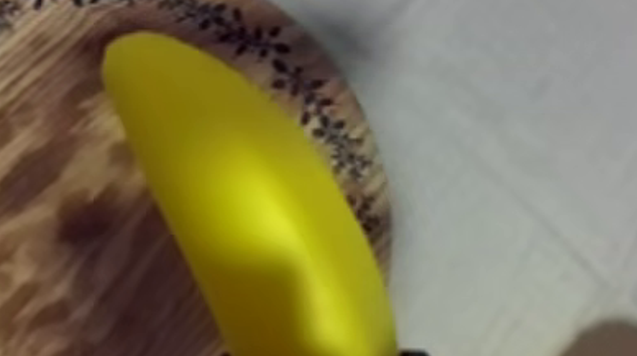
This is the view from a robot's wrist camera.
**Question:** Determine the distance from the surface at (x=447, y=238) to the surface at (x=417, y=182).
1: 6.0 cm
2: 9.9 cm
3: 3.6 cm
**Answer:** 3: 3.6 cm

**Question:** If I'm looking through this camera, how far away is the surface at (x=417, y=182)?
1: 139.7 cm
2: 69.9 cm
3: 279.2 cm
4: 35.0 cm
**Answer:** 4: 35.0 cm

**Question:** Any idea how far the surface at (x=517, y=140) is from the surface at (x=493, y=240)?
1: 6.1 cm
2: 9.0 cm
**Answer:** 1: 6.1 cm

